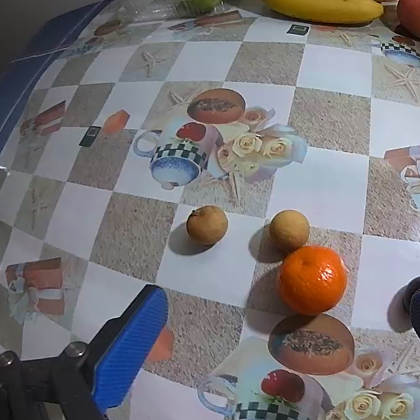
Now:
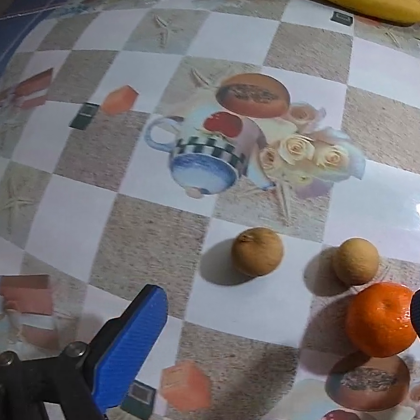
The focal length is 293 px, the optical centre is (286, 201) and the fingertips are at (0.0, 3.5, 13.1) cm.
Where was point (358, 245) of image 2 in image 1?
[286, 214]
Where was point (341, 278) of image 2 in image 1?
[278, 246]
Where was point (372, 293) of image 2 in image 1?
[295, 254]
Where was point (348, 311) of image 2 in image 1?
[280, 272]
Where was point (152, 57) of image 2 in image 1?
[140, 85]
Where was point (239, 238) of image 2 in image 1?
[191, 213]
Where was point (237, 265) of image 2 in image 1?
[191, 236]
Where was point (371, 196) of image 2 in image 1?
[312, 176]
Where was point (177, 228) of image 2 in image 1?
[154, 214]
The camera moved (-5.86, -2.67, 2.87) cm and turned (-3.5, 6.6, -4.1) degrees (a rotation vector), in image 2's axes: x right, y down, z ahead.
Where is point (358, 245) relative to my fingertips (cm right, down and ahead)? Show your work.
Match in image 1: (286, 214)
Lens distortion: small
Corrected for the turn = (286, 214) rotated by (3.5, -6.6, 4.1) degrees = (252, 195)
Shift in x = 252 - 358 = -106 px
Pixels from centre = 252 - 286 = -34 px
Depth = (focal length * move right - pixels from centre * move ahead) / shift = (293 * (-5.86) - (-34) * 2.87) / (-106) = (-1716.98 - (-97.58)) / (-106) = -1619.4 / (-106) = 15.3 cm
Right of the camera ~ 3.9 cm
Down from the camera ~ 2.4 cm
From the fingertips = (right, down, depth) - fingertips = (3.9, 2.4, 15.3) - (0.0, 3.5, 13.1) = (3.9, -1.1, 2.2) cm
Between the fingers? no
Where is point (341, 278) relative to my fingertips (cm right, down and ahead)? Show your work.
Match in image 1: (278, 246)
Lens distortion: small
Corrected for the turn = (278, 246) rotated by (3.5, -6.6, 4.1) degrees = (242, 226)
Shift in x = 242 - 341 = -99 px
Pixels from centre = 242 - 286 = -44 px
Depth = (focal length * move right - pixels from centre * move ahead) / shift = (293 * (-5.86) - (-44) * 2.87) / (-99) = (-1716.98 - (-126.28)) / (-99) = -1590.7 / (-99) = 16.1 cm
Right of the camera ~ 3.1 cm
Down from the camera ~ 4.4 cm
From the fingertips = (right, down, depth) - fingertips = (3.1, 4.4, 16.1) - (0.0, 3.5, 13.1) = (3.1, 0.9, 3.0) cm
Between the fingers? no
